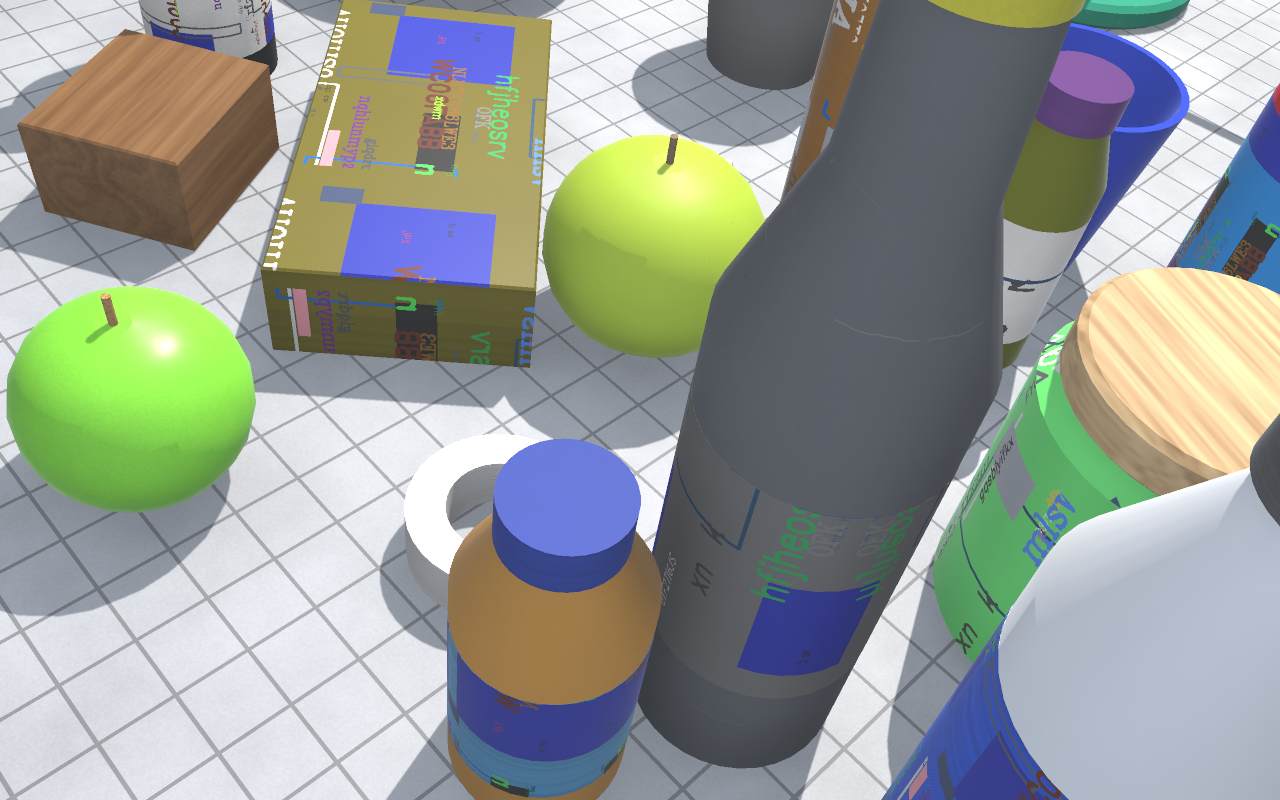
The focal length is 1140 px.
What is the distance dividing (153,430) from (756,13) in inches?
12.99

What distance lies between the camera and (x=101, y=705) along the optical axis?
30.1 centimetres

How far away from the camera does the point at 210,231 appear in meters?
0.428

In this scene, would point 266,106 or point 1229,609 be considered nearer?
point 1229,609

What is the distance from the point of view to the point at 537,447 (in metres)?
0.240

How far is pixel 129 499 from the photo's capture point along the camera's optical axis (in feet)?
1.036

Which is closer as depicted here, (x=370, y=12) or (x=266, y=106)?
(x=266, y=106)

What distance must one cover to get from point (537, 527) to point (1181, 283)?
18.6cm

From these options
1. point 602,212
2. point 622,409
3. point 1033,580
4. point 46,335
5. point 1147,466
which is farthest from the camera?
point 622,409

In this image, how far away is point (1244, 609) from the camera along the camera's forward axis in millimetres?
170

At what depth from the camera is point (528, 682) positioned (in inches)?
9.53

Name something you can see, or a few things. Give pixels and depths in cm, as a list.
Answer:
- bottle (549, 627): 23.6 cm

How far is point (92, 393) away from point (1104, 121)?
12.06 inches

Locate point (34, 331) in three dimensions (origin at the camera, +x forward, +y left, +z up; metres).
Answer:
(0.315, 0.167, 0.019)

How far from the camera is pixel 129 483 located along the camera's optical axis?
311 millimetres

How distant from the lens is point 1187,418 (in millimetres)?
265

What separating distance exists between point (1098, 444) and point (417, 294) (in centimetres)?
21.4

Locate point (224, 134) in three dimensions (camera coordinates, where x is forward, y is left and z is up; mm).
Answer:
(419, 152, 97)
